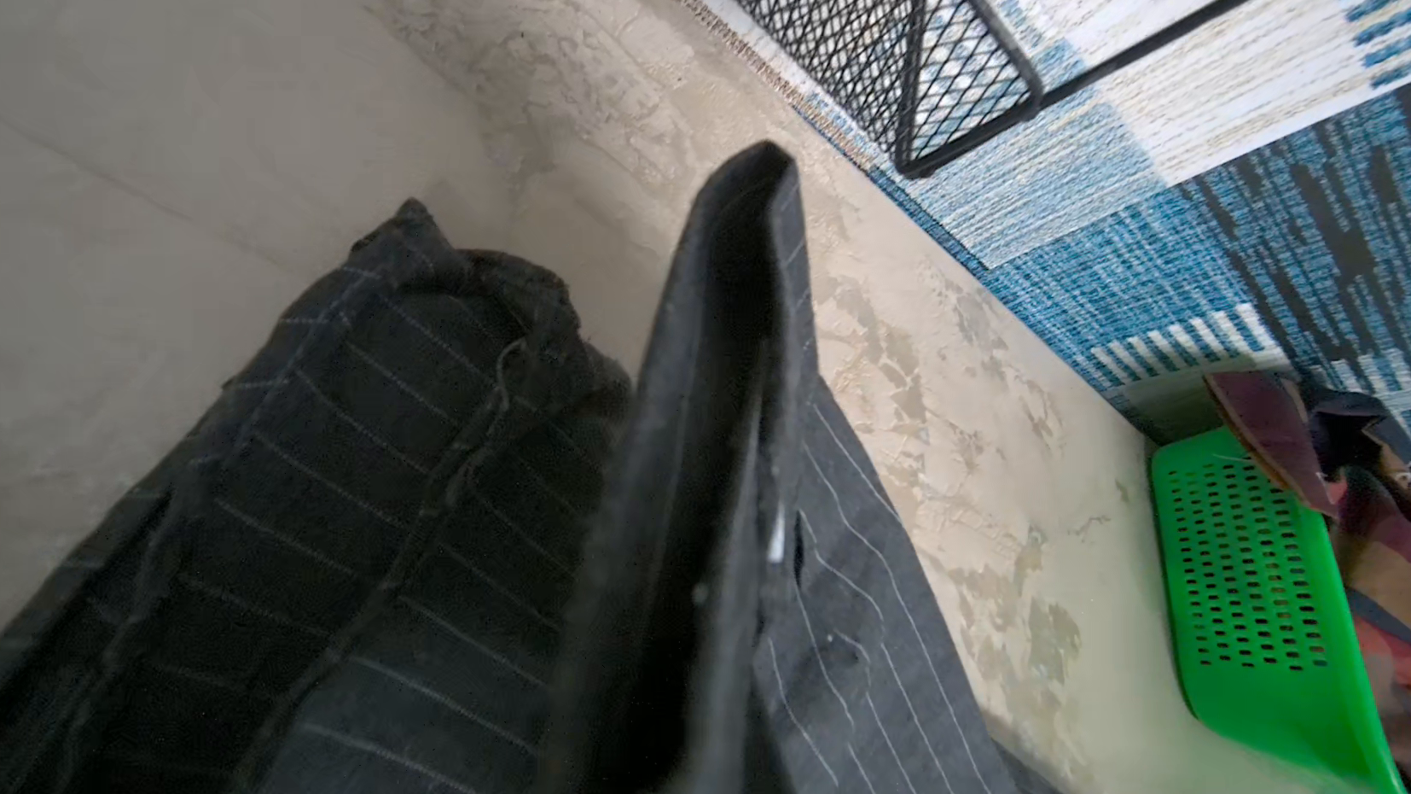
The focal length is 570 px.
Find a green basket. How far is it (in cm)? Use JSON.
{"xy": [1269, 664], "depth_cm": 36.5}
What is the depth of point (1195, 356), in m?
0.463
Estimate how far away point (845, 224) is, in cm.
30.2
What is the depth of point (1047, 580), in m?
0.332
